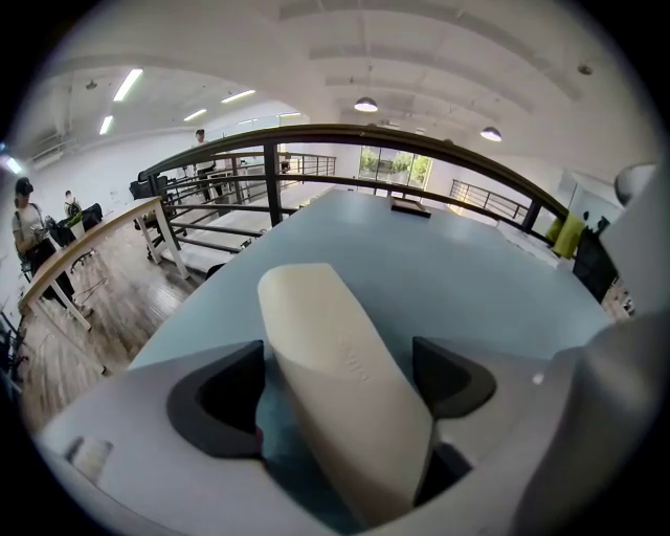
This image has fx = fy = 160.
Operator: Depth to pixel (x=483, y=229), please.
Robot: around 15.8 in
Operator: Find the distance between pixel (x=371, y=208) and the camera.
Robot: around 15.3 in
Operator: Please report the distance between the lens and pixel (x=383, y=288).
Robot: around 6.4 in
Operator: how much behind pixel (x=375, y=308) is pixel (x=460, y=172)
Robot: around 171.7 in
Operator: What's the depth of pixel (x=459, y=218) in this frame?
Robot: around 17.8 in
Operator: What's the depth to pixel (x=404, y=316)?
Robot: around 5.2 in
